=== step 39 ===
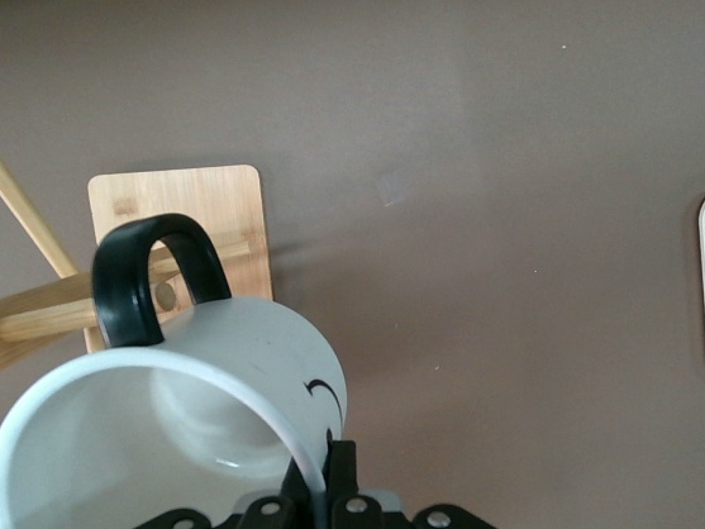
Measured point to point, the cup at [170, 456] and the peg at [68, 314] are nine centimetres apart.
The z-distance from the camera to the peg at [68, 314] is twenty-three centimetres.
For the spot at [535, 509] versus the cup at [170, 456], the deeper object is the spot at [535, 509].
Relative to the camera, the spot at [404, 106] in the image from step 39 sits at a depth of forty-seven centimetres.
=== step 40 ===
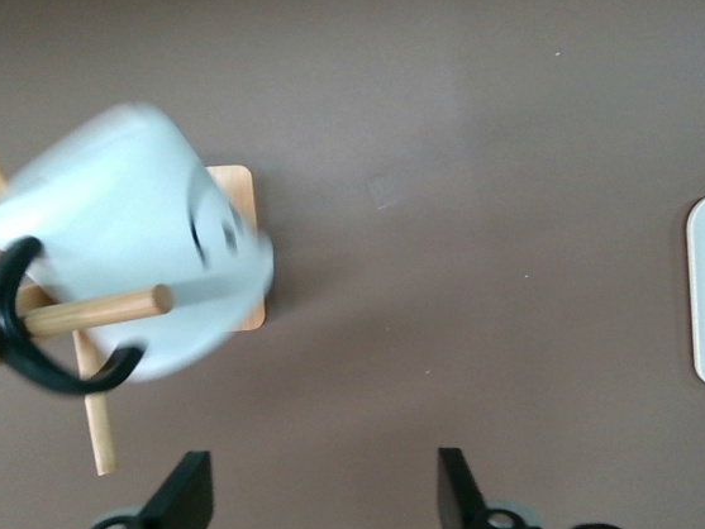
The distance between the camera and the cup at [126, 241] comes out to twenty centimetres.
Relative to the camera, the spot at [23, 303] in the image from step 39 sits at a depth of twenty-four centimetres.
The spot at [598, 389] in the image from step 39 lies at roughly fifty-three centimetres from the camera.
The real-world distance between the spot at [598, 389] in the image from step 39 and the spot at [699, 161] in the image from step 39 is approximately twenty-six centimetres.
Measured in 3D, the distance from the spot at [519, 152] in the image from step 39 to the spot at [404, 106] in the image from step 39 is twelve centimetres.
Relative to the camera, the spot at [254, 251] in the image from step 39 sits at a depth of forty-eight centimetres.
